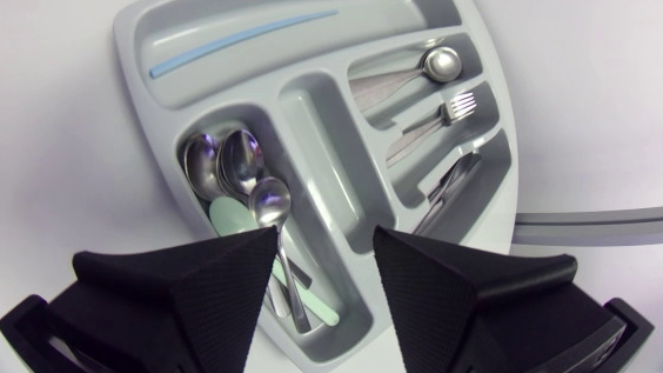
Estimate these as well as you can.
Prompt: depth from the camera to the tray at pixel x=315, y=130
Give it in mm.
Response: ~191 mm

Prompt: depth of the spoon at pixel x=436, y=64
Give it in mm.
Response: ~278 mm

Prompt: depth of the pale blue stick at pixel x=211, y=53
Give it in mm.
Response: ~157 mm

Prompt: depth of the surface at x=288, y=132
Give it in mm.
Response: ~149 mm

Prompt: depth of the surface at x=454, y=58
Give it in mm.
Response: ~286 mm

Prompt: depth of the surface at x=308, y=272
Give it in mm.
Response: ~193 mm

